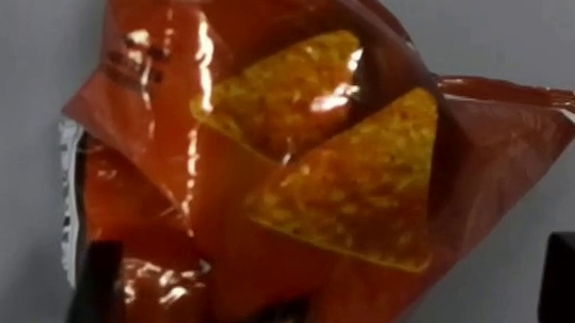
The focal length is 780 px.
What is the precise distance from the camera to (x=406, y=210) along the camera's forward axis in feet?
0.559

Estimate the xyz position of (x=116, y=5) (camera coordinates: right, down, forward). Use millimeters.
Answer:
(-35, -32, 158)

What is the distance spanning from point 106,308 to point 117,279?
0.013 meters

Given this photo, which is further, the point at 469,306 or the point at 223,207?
the point at 469,306

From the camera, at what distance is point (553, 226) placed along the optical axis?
9.52 inches

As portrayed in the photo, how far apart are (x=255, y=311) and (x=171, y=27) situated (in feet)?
0.198

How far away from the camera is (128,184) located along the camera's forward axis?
0.160 m

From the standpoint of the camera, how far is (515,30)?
0.220 meters

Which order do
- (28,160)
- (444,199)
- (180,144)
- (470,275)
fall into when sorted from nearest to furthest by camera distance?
(180,144)
(444,199)
(28,160)
(470,275)

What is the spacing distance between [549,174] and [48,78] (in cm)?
14.4

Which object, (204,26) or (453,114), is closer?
(204,26)

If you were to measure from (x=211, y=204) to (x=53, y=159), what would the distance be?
0.244 feet

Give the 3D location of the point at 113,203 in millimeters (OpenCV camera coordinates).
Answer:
(-36, 9, 160)

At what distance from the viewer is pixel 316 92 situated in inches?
6.32

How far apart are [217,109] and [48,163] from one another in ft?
0.256

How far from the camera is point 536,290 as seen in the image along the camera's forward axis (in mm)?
248

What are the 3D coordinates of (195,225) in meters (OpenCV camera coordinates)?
(-0.018, 0.013, 0.152)

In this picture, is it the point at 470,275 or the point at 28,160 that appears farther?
the point at 470,275

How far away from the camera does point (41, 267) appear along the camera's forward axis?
216 mm

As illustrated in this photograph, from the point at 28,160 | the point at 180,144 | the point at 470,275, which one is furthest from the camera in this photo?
the point at 470,275

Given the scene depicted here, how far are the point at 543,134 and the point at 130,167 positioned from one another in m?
0.099

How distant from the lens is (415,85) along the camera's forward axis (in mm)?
170

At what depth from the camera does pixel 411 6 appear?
0.213m
